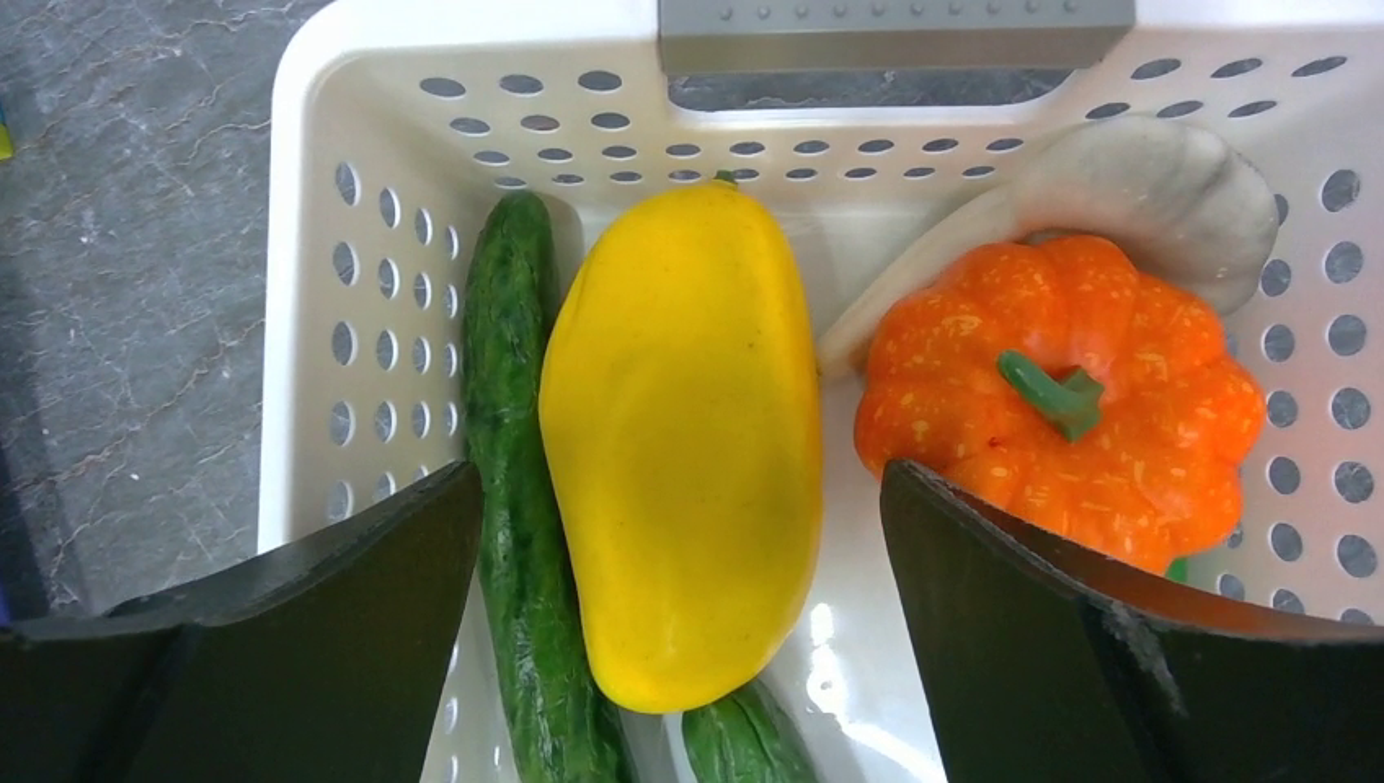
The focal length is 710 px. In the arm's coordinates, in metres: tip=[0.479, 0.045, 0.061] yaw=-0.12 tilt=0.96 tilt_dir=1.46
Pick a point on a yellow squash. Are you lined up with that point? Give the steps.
Yellow squash: pixel (686, 441)
Spot straight below the gripper: (681, 473)
Error right in the image ≈ 0.001 m
Error up in the image ≈ 0.007 m
Image right, in the arm's axes = (cos(yaw), sin(yaw)) = (cos(-0.12), sin(-0.12)) = (0.993, -0.120)
Image up, in the arm's axes = (-sin(yaw), cos(yaw)) = (0.120, 0.993)
Move = error right * image right + error up * image up = 0.001 * (0.993, -0.120) + 0.007 * (0.120, 0.993) = (0.002, 0.007) m
Target = tip + move = (0.479, 0.045) + (0.002, 0.007) = (0.481, 0.052) m
Length of the move = sqrt(0.002^2 + 0.007^2) = 0.007 m
Lined up (within 0.02 m)? 0.007 < 0.02, so yes
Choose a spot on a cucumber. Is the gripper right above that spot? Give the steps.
Cucumber: pixel (514, 408)
Spot straight below the gripper: (681, 473)
Error right in the image ≈ -0.041 m
Error up in the image ≈ 0.015 m
Image right, in the arm's axes = (cos(yaw), sin(yaw)) = (cos(-0.12), sin(-0.12)) = (0.993, -0.120)
Image up, in the arm's axes = (-sin(yaw), cos(yaw)) = (0.120, 0.993)
Move = error right * image right + error up * image up = -0.041 * (0.993, -0.120) + 0.015 * (0.120, 0.993) = (-0.039, 0.020) m
Target = tip + move = (0.479, 0.045) + (-0.039, 0.020) = (0.440, 0.065) m
Length of the move = sqrt((-0.039)^2 + 0.020^2) = 0.044 m
Lined up (within 0.02 m)? 0.044 >= 0.02, so no
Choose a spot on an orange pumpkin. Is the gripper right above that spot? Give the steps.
Orange pumpkin: pixel (1060, 392)
Spot straight below the gripper: (681, 473)
Error right in the image ≈ 0.074 m
Error up in the image ≈ 0.016 m
Image right, in the arm's axes = (cos(yaw), sin(yaw)) = (cos(-0.12), sin(-0.12)) = (0.993, -0.120)
Image up, in the arm's axes = (-sin(yaw), cos(yaw)) = (0.120, 0.993)
Move = error right * image right + error up * image up = 0.074 * (0.993, -0.120) + 0.016 * (0.120, 0.993) = (0.075, 0.007) m
Target = tip + move = (0.479, 0.045) + (0.075, 0.007) = (0.554, 0.052) m
Length of the move = sqrt(0.075^2 + 0.007^2) = 0.075 m
Lined up (within 0.02 m)? 0.075 >= 0.02, so no
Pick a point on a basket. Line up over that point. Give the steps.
Basket: pixel (310, 245)
Spot straight below the gripper: (681, 473)
Error right in the image ≈ -0.062 m
Error up in the image ≈ 0.040 m
Image right, in the arm's axes = (cos(yaw), sin(yaw)) = (cos(-0.12), sin(-0.12)) = (0.993, -0.120)
Image up, in the arm's axes = (-sin(yaw), cos(yaw)) = (0.120, 0.993)
Move = error right * image right + error up * image up = -0.062 * (0.993, -0.120) + 0.040 * (0.120, 0.993) = (-0.057, 0.047) m
Target = tip + move = (0.479, 0.045) + (-0.057, 0.047) = (0.422, 0.092) m
Length of the move = sqrt((-0.057)^2 + 0.047^2) = 0.074 m
Lined up to begin with (within 0.02 m)? 0.074 >= 0.02, so no
